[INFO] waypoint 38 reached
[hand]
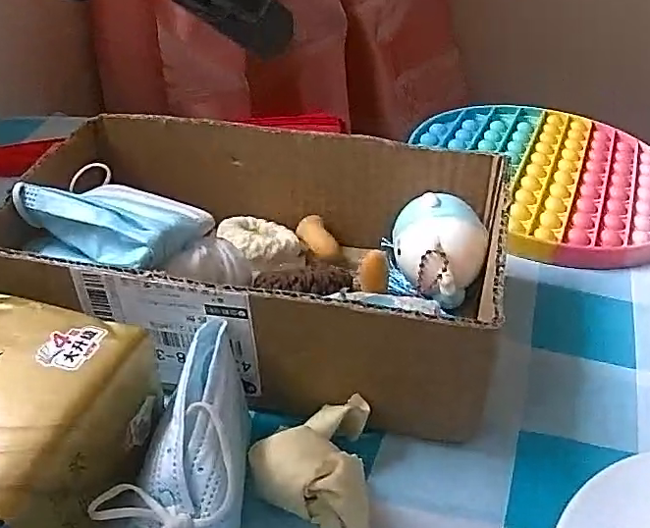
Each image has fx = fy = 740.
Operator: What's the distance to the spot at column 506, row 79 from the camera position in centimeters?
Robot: It's roughly 110.0 centimeters from the lens.
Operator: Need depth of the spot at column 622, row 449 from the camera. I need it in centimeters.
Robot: About 28.3 centimeters from the camera.
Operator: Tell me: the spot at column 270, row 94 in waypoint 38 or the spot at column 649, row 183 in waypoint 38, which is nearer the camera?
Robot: The spot at column 649, row 183 in waypoint 38, by the look of it.
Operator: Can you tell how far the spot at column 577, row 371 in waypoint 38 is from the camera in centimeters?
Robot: It's roughly 32.4 centimeters from the lens.
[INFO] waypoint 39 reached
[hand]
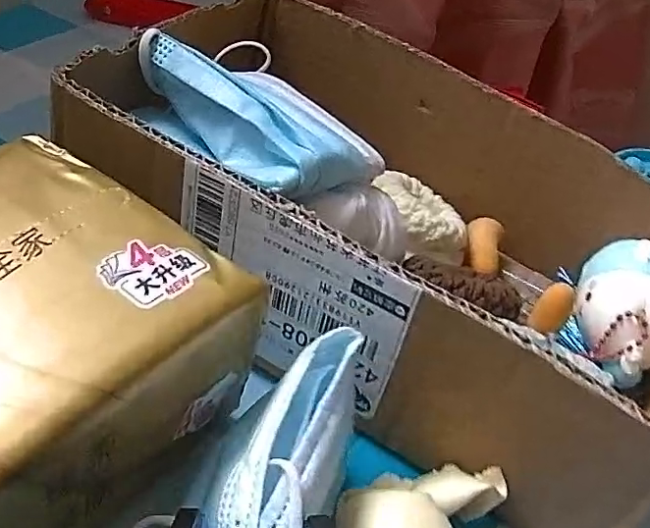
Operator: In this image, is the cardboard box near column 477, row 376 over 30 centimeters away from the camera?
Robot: No
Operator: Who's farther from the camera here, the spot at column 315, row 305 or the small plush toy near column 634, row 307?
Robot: That would be the small plush toy near column 634, row 307.
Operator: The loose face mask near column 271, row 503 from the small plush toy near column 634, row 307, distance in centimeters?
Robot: It comes to 15.8 centimeters.
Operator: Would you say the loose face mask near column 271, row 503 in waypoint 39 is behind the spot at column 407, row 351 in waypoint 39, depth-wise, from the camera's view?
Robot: No
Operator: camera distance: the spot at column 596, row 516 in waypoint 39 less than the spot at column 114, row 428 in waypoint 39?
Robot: No
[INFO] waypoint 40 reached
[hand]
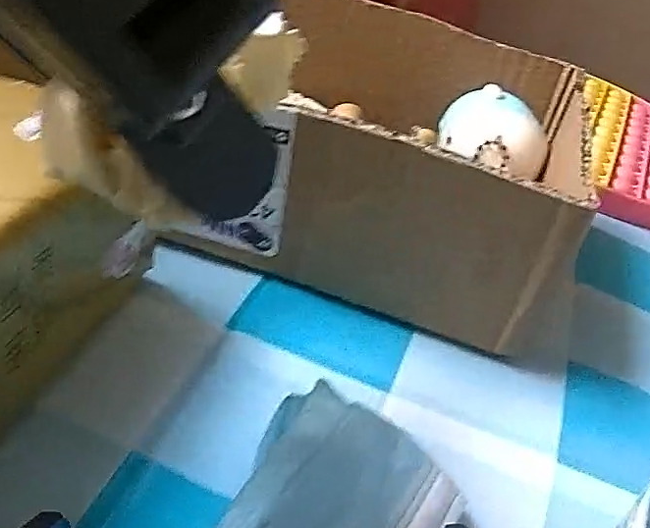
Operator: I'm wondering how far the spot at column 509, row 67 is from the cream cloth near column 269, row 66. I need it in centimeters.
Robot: Roughly 18.1 centimeters in a straight line.
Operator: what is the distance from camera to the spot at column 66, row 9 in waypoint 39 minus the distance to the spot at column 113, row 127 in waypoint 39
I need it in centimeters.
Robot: I'd say 21.1 centimeters.
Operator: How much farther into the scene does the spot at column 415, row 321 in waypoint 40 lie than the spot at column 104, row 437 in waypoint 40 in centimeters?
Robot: 6.0 centimeters more distance.
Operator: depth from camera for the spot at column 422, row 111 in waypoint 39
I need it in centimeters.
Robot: Around 29.6 centimeters.
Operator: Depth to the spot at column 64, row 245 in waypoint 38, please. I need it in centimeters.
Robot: It's about 31.8 centimeters away.
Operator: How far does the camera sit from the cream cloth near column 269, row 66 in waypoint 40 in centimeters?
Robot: About 15.7 centimeters.
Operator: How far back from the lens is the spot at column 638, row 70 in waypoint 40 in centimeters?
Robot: Depth: 100.2 centimeters.
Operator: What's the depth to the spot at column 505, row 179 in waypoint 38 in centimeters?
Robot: Close to 32.9 centimeters.
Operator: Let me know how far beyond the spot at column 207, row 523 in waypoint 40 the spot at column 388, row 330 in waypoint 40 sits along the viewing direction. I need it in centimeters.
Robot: 7.3 centimeters.
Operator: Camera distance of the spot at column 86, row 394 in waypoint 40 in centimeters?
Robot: I'd say 18.7 centimeters.
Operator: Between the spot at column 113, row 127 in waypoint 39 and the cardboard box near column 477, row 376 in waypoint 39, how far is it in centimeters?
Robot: I get 12.2 centimeters.
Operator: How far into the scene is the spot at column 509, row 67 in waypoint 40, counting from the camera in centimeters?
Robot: Its depth is about 30.7 centimeters.
